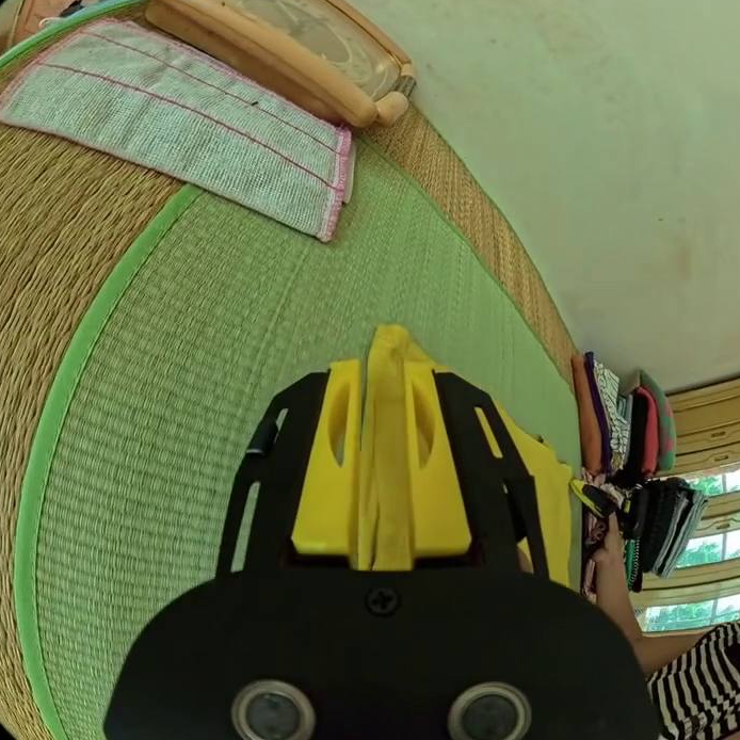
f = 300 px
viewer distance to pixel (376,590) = 5 cm
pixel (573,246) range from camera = 80 cm
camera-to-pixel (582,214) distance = 68 cm
